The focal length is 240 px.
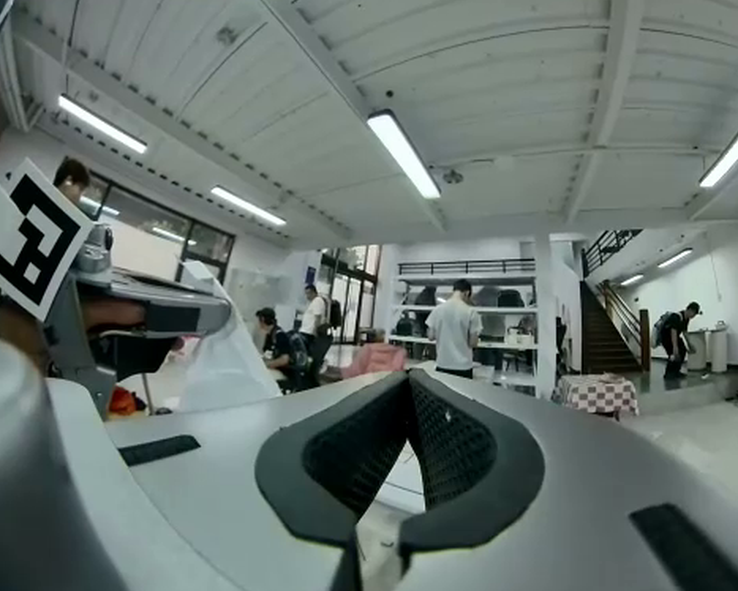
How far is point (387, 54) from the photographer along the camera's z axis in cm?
110.4

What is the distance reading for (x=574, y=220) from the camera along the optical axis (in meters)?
2.429

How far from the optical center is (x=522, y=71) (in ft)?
3.141

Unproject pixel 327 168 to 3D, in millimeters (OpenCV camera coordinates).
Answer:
(-528, -1486, 2592)

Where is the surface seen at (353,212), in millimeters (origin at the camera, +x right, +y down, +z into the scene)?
(-279, -1330, 3721)

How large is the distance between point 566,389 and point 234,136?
438.6 centimetres

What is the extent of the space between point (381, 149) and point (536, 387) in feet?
9.946

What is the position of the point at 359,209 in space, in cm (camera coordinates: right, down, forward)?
(-17.2, -133.5, 358.0)

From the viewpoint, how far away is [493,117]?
1.427m

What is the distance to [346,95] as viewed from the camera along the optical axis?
4.404 ft

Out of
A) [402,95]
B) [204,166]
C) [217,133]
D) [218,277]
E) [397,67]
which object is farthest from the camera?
[218,277]

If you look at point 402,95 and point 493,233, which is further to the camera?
point 493,233

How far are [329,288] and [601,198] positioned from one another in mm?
5906

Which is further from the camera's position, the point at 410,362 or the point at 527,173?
the point at 410,362

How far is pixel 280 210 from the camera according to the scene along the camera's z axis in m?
4.007

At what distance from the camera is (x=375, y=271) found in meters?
6.387

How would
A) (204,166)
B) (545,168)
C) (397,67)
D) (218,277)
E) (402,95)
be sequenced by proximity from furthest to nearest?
(218,277) > (204,166) > (545,168) > (402,95) > (397,67)

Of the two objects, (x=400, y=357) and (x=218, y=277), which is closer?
(x=400, y=357)

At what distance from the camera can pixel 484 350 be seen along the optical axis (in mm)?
3247

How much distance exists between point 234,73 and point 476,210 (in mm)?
3219

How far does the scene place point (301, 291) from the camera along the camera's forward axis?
5.959 metres

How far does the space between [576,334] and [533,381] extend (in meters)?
2.518

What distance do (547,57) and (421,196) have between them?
6.302 feet
